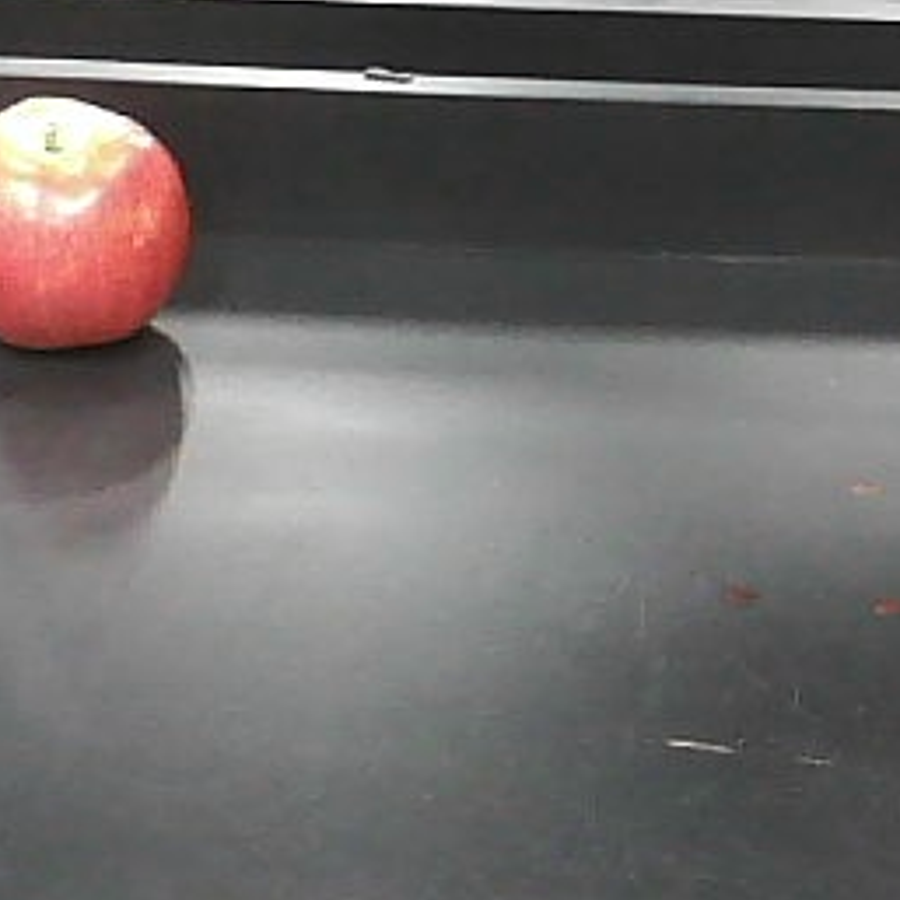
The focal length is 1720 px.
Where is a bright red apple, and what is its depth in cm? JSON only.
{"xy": [61, 204], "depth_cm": 65.3}
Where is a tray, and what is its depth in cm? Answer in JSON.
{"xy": [590, 572], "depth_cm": 58.8}
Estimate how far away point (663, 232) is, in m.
0.801
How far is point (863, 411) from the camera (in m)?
0.691
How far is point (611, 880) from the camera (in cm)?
46.4
